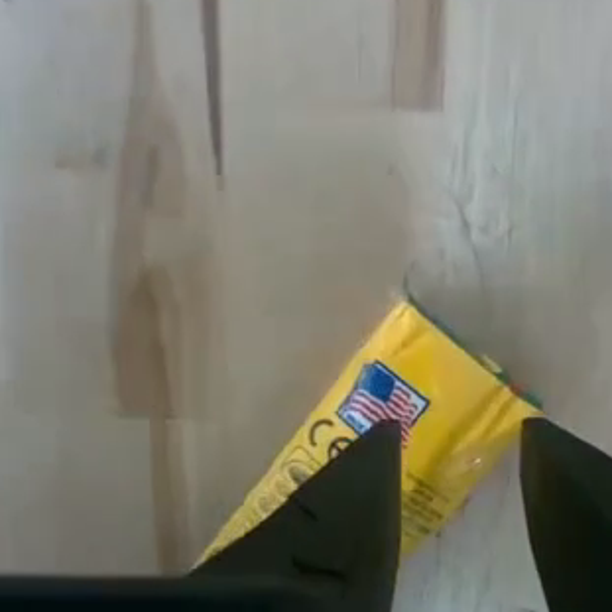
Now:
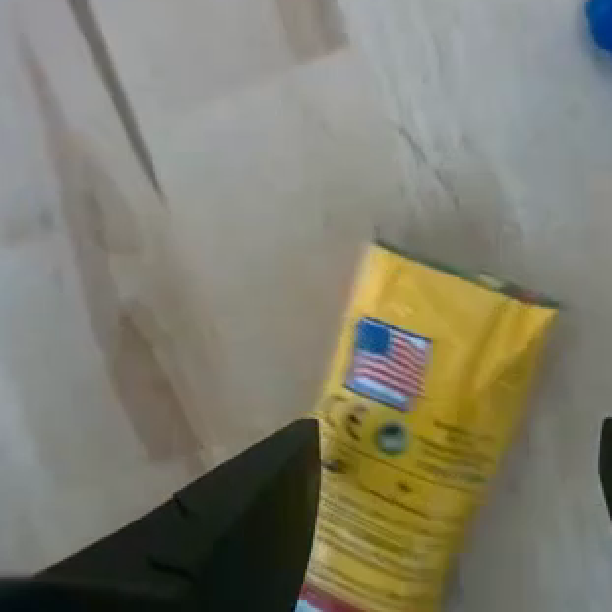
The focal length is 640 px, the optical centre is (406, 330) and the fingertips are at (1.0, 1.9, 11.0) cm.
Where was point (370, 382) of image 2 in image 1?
[362, 419]
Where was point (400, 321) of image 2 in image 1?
[406, 376]
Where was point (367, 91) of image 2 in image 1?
[441, 157]
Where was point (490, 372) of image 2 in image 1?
[466, 445]
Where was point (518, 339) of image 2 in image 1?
[498, 424]
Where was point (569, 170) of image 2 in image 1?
[586, 292]
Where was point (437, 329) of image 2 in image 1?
[436, 393]
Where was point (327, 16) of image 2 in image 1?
[432, 78]
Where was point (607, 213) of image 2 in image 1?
[602, 339]
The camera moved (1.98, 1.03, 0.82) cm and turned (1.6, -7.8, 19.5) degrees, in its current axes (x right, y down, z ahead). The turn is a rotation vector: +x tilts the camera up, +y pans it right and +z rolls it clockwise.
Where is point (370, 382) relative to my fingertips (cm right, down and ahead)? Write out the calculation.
In image 1: (362, 419)
Lens distortion: small
Corrected for the turn = (362, 419) rotated by (-1.6, 7.8, -19.5) degrees = (483, 432)
Shift in x = 483 - 370 = 113 px
Pixels from centre = 483 - 406 = 77 px
Depth = (focal length * move right - pixels from centre * move ahead) / shift = (640 * 1.98 - 77 * 0.82) / 113 = (1267.2 - 63.14) / 113 = 1204.06 / 113 = 10.7 cm
Right of the camera = (x - centre x) * depth / focal length = (370 - 406) * 10.7 / 640 = -0.6 cm
Down from the camera = (y - centre y) * depth / focal length = (382 - 330) * 10.7 / 640 = 0.9 cm
Offset = (right, down, depth) - fingertips = (-0.6, 0.9, 10.7) - (1.0, 1.9, 11.0) = (-1.6, -1.0, -0.3) cm
Would the fingertips close on that exact spot? maybe
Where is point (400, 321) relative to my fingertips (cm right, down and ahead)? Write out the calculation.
In image 1: (406, 376)
Lens distortion: small
Corrected for the turn = (406, 376) rotated by (-1.6, 7.8, -19.5) degrees = (511, 377)
Shift in x = 511 - 400 = 111 px
Pixels from centre = 511 - 406 = 105 px
Depth = (focal length * move right - pixels from centre * move ahead) / shift = (640 * 1.98 - 105 * 0.82) / 111 = (1267.2 - 86.1) / 111 = 1181.1 / 111 = 10.6 cm
Right of the camera = (x - centre x) * depth / focal length = (400 - 406) * 10.6 / 640 = -0.1 cm
Down from the camera = (y - centre y) * depth / focal length = (321 - 330) * 10.6 / 640 = -0.1 cm
Offset = (right, down, depth) - fingertips = (-0.1, -0.1, 10.6) - (1.0, 1.9, 11.0) = (-1.1, -2.0, -0.4) cm
Would the fingertips close on that exact spot? no
